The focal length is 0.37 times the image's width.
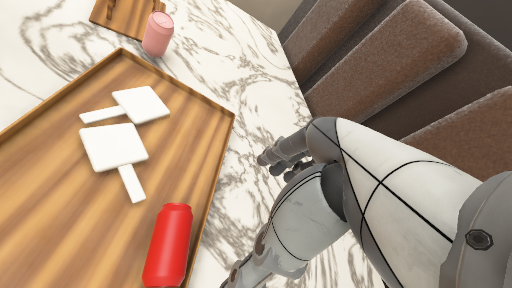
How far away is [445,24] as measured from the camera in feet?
2.152

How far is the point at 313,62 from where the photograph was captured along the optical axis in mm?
1144

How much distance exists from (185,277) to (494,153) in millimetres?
778

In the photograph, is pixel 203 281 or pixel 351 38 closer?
pixel 203 281

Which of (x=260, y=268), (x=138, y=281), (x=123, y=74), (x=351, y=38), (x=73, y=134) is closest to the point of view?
(x=260, y=268)

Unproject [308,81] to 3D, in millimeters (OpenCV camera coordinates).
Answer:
(322, -384, 1244)

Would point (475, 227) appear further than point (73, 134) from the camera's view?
No

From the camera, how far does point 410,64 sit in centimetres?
70.9

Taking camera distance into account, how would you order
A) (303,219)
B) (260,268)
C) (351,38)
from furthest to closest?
(351,38) > (260,268) > (303,219)

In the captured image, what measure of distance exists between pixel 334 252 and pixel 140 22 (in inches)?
35.78

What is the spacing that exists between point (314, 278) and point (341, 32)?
3.513 ft

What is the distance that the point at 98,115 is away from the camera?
40.2cm

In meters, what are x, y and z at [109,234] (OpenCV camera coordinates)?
(-0.234, 0.144, 0.323)

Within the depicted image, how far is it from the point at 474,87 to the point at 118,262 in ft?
3.428

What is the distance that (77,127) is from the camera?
37.7cm

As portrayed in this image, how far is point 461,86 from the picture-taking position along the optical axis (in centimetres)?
68.0

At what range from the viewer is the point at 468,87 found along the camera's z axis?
665 mm

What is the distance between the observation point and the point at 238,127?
0.644 metres

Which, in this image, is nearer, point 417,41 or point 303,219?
point 303,219

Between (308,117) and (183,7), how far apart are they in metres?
0.718

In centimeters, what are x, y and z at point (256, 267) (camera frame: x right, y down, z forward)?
(0.0, 6.8, 11.1)

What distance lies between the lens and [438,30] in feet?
2.161

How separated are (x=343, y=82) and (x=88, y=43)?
2.956 feet
